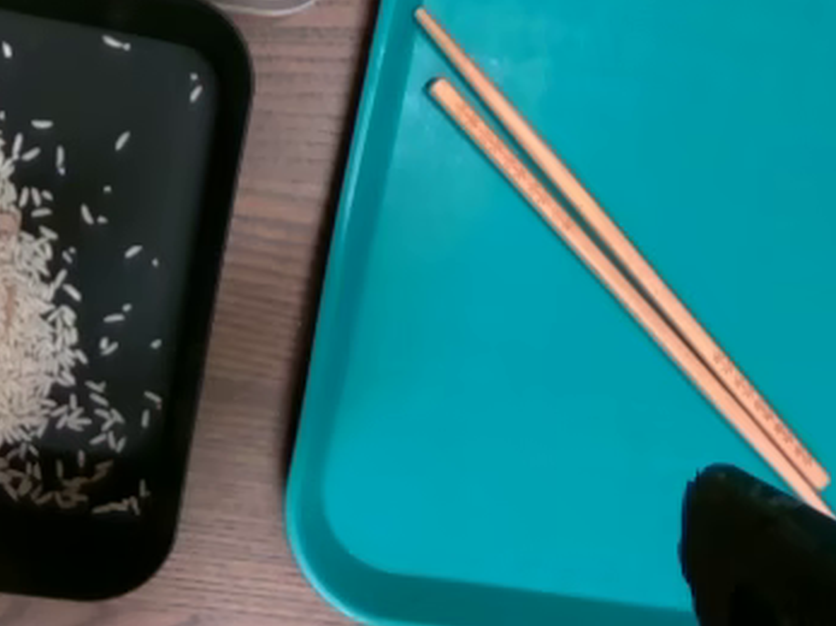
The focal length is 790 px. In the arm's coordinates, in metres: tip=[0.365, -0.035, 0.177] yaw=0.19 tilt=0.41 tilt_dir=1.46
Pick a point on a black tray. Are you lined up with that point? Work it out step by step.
Black tray: at (193, 263)
Where the gripper would land: (242, 278)
Gap right in the picture ~ -0.016 m
Gap up in the picture ~ 0.006 m
Picture right, in the arm's axes = (cos(yaw), sin(yaw)) = (cos(0.19), sin(0.19)) = (0.982, 0.189)
Picture up, in the arm's axes = (-sin(yaw), cos(yaw)) = (-0.189, 0.982)
Move = gap right * picture right + gap up * picture up = -0.016 * (0.982, 0.189) + 0.006 * (-0.189, 0.982) = (-0.017, 0.003) m
Target = tip + move = (0.365, -0.035) + (-0.017, 0.003) = (0.348, -0.032) m
Distance to move = sqrt((-0.017)**2 + 0.003**2) = 0.017 m
Lined up (within 0.02 m)? 0.017 < 0.02, so yes
